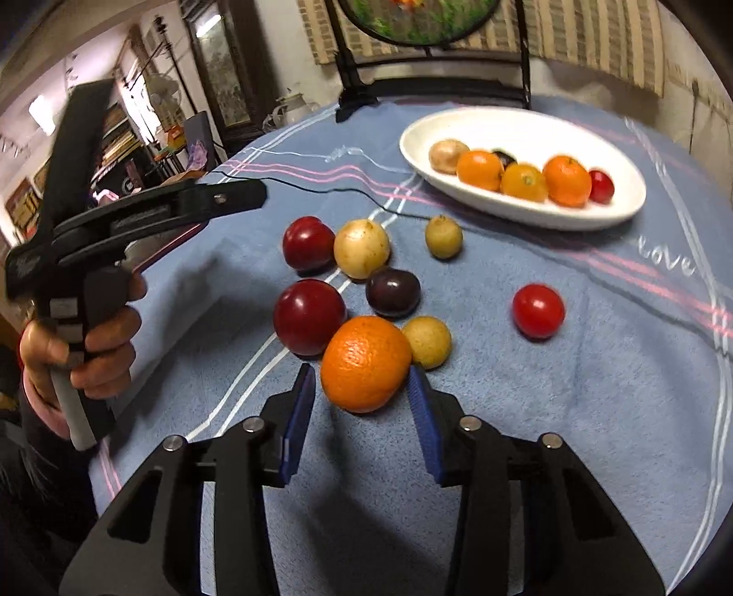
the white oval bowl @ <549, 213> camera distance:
14.2 centimetres
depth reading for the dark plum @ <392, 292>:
15.1 centimetres
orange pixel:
<365, 363>
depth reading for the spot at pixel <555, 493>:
4.4 centimetres
